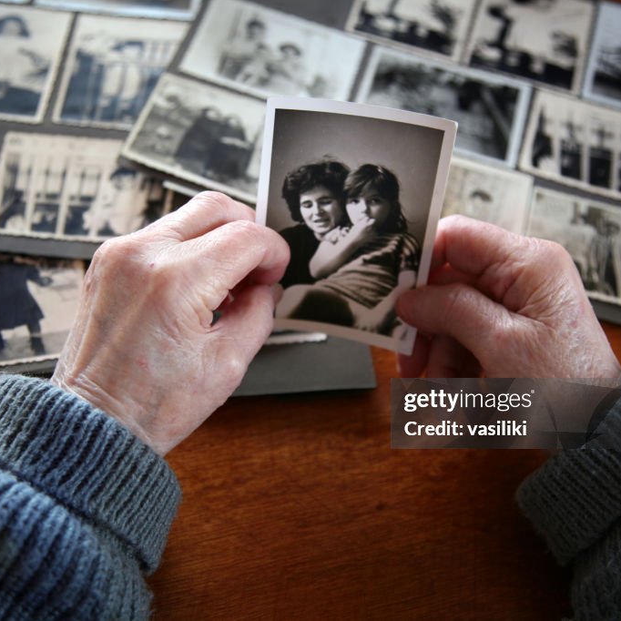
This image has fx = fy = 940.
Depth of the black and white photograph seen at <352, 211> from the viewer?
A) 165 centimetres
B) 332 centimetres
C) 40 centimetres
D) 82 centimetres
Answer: C)
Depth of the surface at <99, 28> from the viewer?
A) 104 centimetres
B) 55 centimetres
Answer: B)
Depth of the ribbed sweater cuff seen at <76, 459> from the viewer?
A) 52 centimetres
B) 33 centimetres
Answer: B)
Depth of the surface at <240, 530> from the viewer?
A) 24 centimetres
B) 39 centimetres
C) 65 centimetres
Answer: B)
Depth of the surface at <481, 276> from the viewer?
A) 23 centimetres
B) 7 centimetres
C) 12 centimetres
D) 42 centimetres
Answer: D)
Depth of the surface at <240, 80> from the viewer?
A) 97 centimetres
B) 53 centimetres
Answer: B)
